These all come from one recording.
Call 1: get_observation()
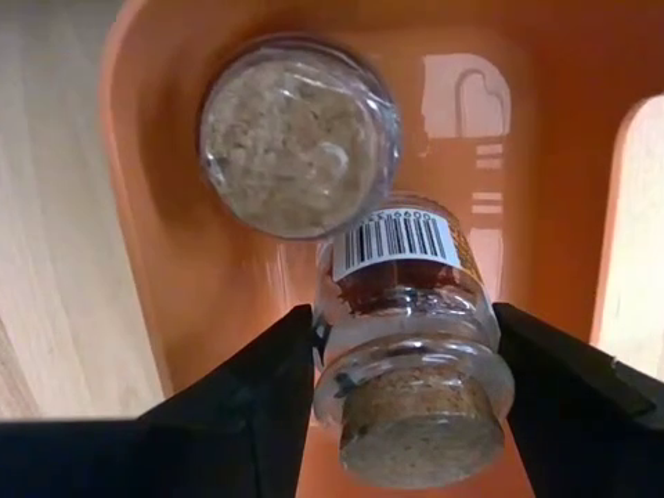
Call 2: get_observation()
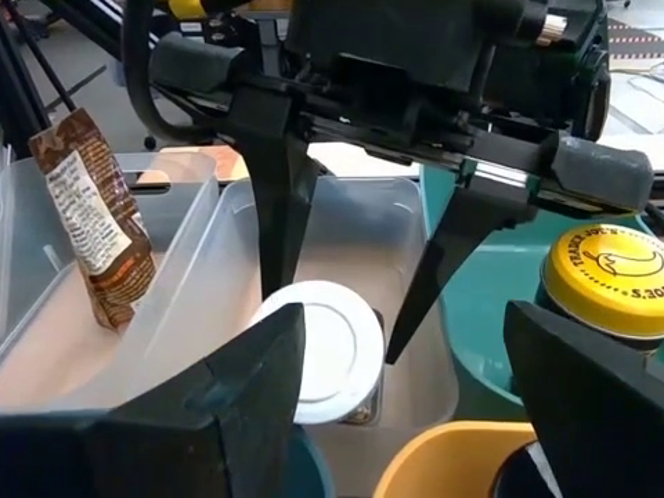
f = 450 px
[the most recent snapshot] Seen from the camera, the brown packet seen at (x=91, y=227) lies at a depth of 25.2 centimeters.
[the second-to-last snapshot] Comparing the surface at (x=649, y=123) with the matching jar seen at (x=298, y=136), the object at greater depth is the surface at (x=649, y=123).
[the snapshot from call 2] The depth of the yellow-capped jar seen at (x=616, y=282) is 14.4 centimeters.
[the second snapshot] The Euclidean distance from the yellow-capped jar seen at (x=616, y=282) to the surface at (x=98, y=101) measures 281.7 centimeters.
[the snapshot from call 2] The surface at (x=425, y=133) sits 15.8 centimeters from the camera.
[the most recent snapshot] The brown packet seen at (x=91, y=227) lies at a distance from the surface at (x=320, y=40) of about 19.3 centimeters.
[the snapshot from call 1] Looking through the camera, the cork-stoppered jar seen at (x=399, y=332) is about 8.1 centimeters away.
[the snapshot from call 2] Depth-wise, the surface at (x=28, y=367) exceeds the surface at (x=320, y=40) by 16.2 centimeters.
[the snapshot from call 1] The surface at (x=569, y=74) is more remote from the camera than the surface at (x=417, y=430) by 3.5 centimeters.
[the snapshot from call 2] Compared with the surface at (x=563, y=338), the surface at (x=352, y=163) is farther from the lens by 36.4 centimeters.
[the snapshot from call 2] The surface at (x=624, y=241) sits 15.8 centimeters from the camera.
